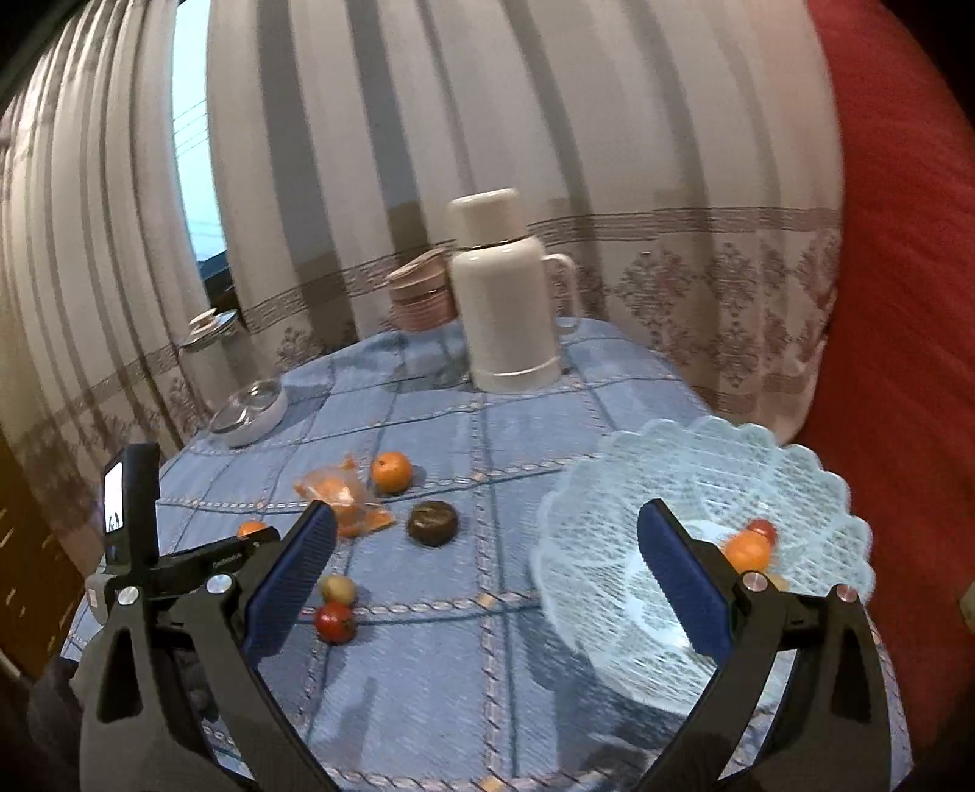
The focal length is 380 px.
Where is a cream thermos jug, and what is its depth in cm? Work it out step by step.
Pixel: (509, 299)
Endpoints: (455, 301), (576, 277)
Size in the image = sqrt((576 - 455)^2 + (301 - 277)^2) = 123 px
Real size: about 14.9 cm
Depth = focal length * real size / size in the image = 380 * 14.9 / 123 = 46.0 cm
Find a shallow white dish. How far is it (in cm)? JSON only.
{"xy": [253, 411], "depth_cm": 52.5}
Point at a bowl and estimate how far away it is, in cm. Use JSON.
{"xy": [792, 476], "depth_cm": 20.0}
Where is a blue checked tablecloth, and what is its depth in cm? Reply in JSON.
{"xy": [462, 439], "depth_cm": 39.4}
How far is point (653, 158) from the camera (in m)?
0.529
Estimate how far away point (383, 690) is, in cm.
17.6
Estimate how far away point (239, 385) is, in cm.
52.9
